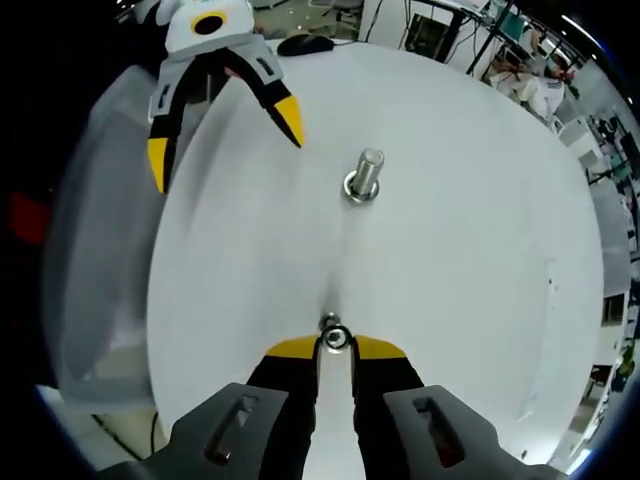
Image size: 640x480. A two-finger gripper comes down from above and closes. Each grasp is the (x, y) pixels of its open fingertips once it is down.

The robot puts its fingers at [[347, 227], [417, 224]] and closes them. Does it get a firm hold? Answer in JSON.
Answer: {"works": false, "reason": "misses"}

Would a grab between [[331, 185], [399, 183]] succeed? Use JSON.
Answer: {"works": true}

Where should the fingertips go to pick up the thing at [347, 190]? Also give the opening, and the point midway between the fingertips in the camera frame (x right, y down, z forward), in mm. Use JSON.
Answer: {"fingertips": [[343, 170], [387, 186]], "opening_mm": 41, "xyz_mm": [32, -58, 176]}

